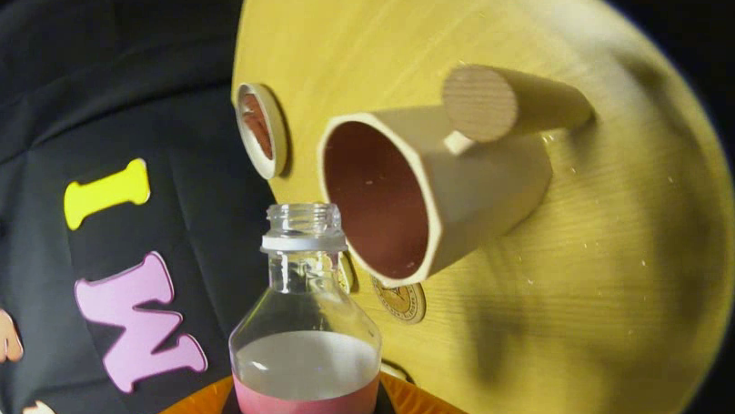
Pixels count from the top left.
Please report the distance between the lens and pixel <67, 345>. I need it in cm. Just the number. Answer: 36.8
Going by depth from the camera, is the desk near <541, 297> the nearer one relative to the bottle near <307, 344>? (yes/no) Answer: no
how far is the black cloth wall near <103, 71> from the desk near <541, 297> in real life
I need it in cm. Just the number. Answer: 112.8
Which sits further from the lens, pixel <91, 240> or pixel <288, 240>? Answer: pixel <91, 240>
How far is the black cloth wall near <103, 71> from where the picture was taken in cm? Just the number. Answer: 53.8
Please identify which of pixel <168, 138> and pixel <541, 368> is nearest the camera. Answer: pixel <541, 368>
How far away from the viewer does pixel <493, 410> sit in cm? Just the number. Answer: 24.5
